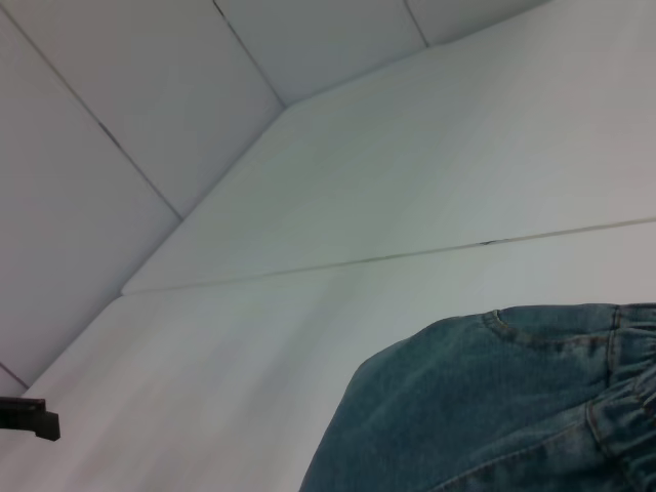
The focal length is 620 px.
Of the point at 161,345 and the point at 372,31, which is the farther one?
the point at 372,31

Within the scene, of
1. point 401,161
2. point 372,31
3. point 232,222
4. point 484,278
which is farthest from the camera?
point 372,31

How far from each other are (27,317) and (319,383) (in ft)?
2.03

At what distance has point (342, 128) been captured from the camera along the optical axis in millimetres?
1032

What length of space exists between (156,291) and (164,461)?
1.317 ft

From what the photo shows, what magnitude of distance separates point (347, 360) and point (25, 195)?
677mm

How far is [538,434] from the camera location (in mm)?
365

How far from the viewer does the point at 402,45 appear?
111.4 cm

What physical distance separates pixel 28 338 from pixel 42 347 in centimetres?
2.6

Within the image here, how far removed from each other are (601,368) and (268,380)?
0.31 metres

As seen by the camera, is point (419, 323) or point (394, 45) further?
point (394, 45)

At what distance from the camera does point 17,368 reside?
0.94 meters

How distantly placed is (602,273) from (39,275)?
2.744 ft

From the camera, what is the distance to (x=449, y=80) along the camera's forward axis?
36.27 inches

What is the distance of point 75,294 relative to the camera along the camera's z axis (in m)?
1.01

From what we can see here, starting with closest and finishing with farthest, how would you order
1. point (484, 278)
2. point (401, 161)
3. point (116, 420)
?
point (484, 278), point (116, 420), point (401, 161)

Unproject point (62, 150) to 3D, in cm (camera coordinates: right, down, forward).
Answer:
(-44.3, -16.0, 102.1)

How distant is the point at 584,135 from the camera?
23.78 inches

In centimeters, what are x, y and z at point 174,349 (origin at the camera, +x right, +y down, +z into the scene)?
(-19.4, 12.2, 75.7)

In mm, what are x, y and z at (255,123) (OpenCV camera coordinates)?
(-164, -261, 1295)

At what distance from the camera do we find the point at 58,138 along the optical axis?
3.343 feet

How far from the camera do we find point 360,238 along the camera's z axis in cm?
70.4
